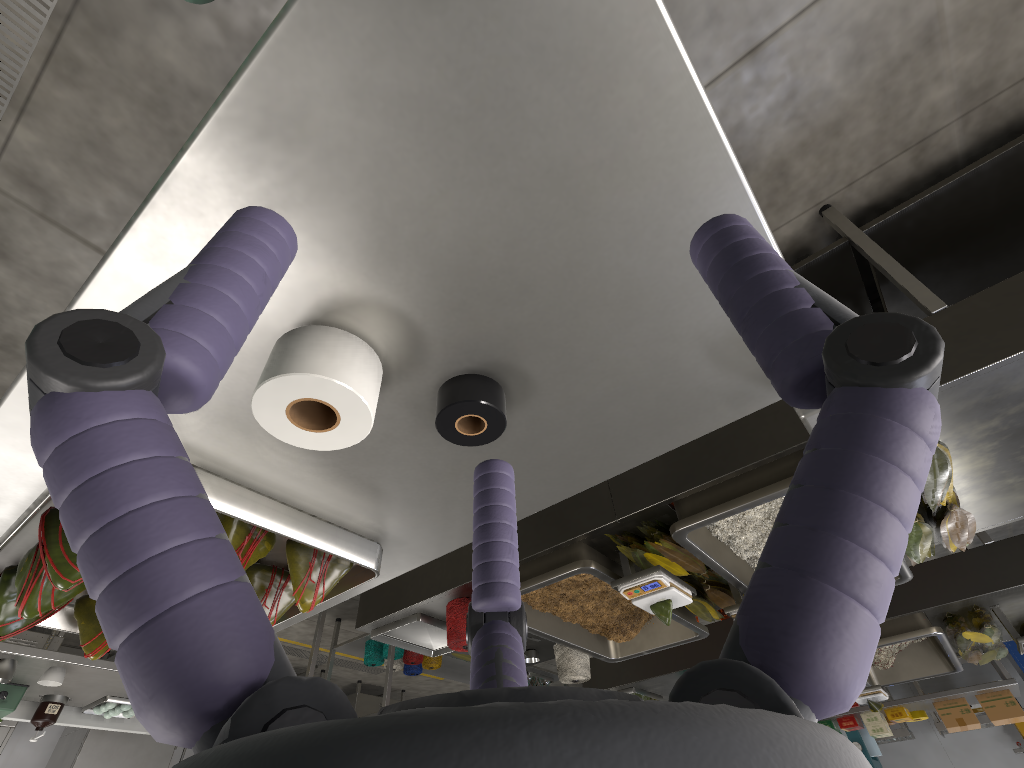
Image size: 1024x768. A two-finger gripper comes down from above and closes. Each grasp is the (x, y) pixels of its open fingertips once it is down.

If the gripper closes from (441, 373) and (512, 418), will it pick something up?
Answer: Yes

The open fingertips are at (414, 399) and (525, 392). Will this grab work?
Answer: Yes

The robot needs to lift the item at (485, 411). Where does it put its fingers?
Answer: [[422, 402], [518, 402]]

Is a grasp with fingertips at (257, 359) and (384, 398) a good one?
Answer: Yes

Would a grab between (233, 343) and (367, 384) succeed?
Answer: No

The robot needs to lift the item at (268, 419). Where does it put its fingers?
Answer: [[255, 365], [383, 399]]

